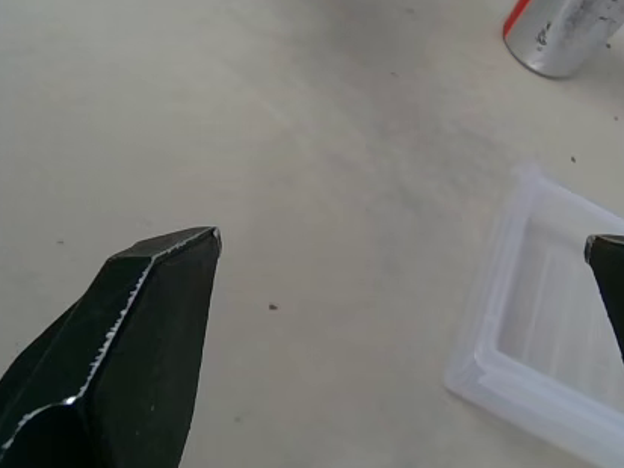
**Which one's nearer, pixel (446, 68) or pixel (310, 248)?
[A] pixel (446, 68)
[B] pixel (310, 248)**
[B] pixel (310, 248)

**What's the depth to pixel (295, 47)?
[A] 30 centimeters
[B] 17 centimeters**
[A] 30 centimeters

**How far back from the lens is pixel (37, 406)?
[A] 13 centimeters
[B] 3 centimeters
[C] 6 centimeters**
[C] 6 centimeters

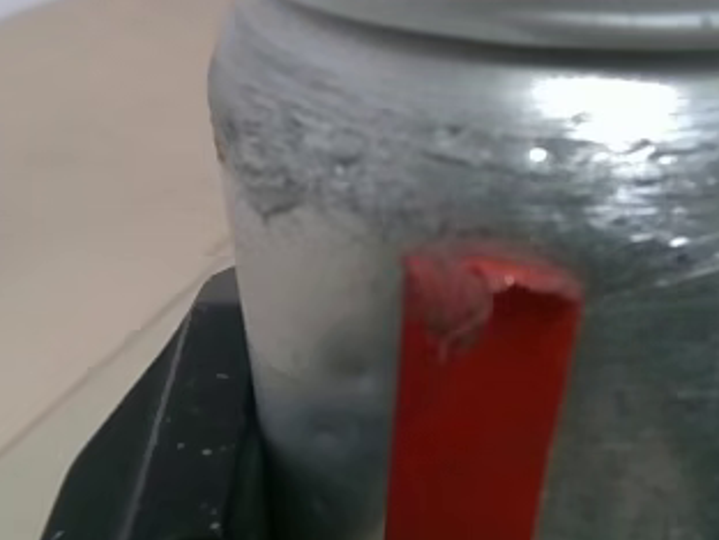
**What's the depth to pixel (383, 3)?
[A] 3 centimeters
[B] 5 centimeters**
[B] 5 centimeters

**How far back from the lens is pixel (339, 102)?
[A] 6 centimeters
[B] 3 centimeters**
[A] 6 centimeters

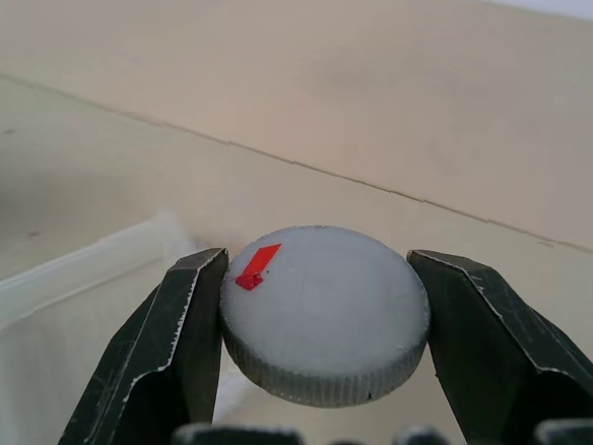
**What's the depth to pixel (348, 400)?
[A] 13 centimeters
[B] 4 centimeters
[C] 7 centimeters**
[C] 7 centimeters

**How far back from the lens is pixel (180, 127)?
[A] 50 centimeters
[B] 30 centimeters
[C] 85 centimeters**
[B] 30 centimeters

